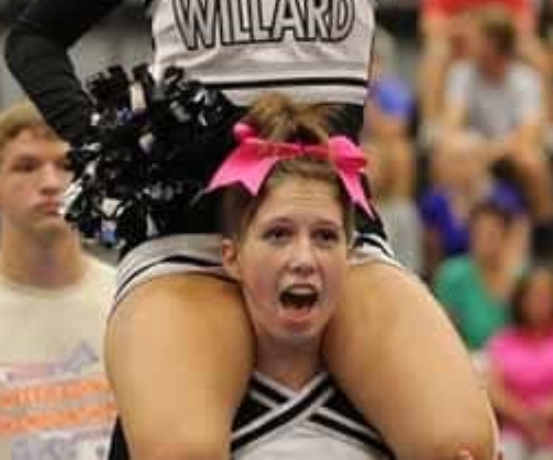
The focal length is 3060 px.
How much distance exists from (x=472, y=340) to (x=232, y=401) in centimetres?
675

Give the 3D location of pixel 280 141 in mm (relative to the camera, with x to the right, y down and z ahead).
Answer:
(8, -157, 5444)

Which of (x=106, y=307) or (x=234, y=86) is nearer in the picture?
(x=234, y=86)

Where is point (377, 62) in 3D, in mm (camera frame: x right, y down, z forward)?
(453, -748, 13640)

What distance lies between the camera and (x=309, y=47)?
557 cm

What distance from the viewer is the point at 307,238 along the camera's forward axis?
17.6 feet

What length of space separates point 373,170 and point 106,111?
684 cm

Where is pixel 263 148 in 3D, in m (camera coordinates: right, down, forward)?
(-0.02, -0.14, 5.43)

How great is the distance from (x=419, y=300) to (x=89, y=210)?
0.62 meters

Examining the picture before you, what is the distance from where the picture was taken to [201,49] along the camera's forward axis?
5.60 metres

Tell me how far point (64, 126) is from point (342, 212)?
59 centimetres

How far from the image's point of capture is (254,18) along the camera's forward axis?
5533 mm

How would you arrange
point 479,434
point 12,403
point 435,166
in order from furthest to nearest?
point 435,166 > point 12,403 > point 479,434

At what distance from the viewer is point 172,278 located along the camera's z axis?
5530 millimetres

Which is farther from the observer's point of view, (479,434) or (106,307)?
(106,307)

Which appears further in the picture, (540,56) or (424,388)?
(540,56)

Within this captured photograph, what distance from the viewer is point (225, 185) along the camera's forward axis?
5.47 metres

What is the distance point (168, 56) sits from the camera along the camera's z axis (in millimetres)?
5624

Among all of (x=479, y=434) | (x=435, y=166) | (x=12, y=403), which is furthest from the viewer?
(x=435, y=166)

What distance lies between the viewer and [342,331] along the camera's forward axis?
547cm

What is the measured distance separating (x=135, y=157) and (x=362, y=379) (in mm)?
570

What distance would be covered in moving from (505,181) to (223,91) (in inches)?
314

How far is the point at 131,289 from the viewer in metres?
5.55
